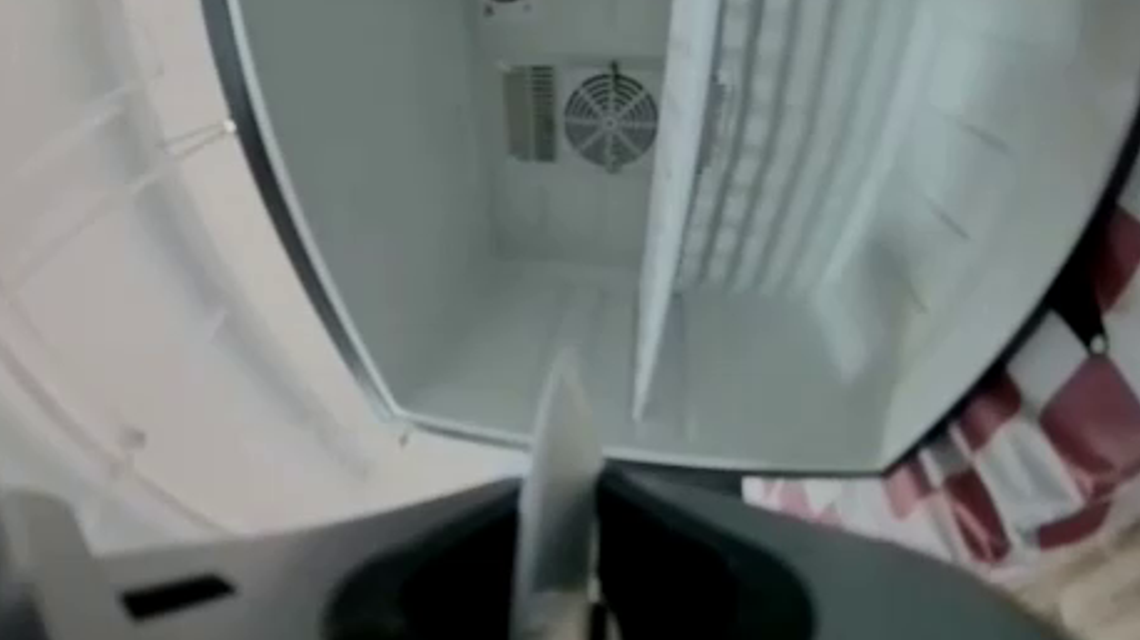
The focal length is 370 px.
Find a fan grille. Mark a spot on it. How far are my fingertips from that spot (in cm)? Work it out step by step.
Where the fingertips would meet: at (546, 471), depth: about 10.7 cm
Fan grille: at (608, 115), depth: about 29.8 cm
Ahead = object depth - fingertip depth = 29.8 - 10.7 = 19.1 cm
Right of the fingertips: about 4.0 cm
Down from the fingertips: about -20.6 cm
Straight-line distance = sqrt(ahead^2 + right^2 + down^2) = sqrt(19.1^2 + 4.0^2 + (-20.6)^2) = 28.4 cm
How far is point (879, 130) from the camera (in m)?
0.26
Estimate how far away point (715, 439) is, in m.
0.27
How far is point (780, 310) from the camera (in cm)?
37.5
